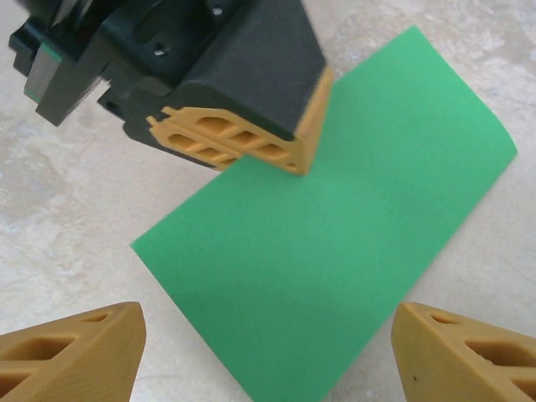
The straight-line distance between the gripper tips and the thin bright green paper sheet @ (286, 267) is 3.5 centimeters.
